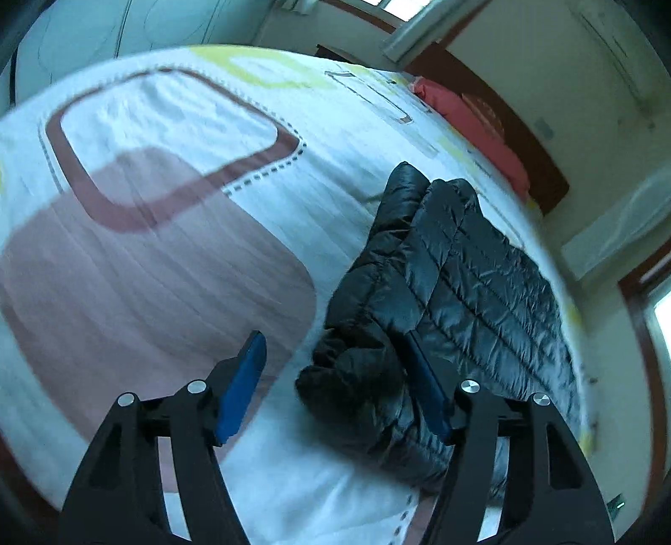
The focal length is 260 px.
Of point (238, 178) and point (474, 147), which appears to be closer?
point (238, 178)

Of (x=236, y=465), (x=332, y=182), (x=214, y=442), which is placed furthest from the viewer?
(x=332, y=182)

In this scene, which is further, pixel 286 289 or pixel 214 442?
pixel 286 289

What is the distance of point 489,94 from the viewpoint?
124.3 cm

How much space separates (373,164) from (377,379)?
0.993ft

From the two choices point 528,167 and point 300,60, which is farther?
point 528,167

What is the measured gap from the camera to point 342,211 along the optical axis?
250 mm

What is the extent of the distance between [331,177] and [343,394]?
0.746ft

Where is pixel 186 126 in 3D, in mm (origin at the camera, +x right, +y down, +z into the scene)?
(-147, -144, 198)

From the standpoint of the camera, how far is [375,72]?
2.968 ft

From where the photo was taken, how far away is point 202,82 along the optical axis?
24.4cm

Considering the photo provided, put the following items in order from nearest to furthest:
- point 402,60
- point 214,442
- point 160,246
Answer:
point 214,442
point 160,246
point 402,60

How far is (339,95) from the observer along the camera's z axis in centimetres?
44.8

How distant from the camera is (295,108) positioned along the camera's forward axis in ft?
1.050

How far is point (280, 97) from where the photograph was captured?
31.8 cm

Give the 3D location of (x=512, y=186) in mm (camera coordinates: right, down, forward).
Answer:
(964, -470, 1135)

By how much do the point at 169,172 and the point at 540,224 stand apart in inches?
65.96

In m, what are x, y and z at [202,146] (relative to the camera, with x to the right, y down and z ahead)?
(-0.124, -0.117, 0.201)

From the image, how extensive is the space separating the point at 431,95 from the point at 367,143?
1.132 metres

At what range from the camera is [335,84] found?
48.4cm

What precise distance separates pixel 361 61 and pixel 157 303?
2.023 meters

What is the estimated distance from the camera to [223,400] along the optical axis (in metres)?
0.070

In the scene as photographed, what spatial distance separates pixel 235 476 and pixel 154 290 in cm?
11.5
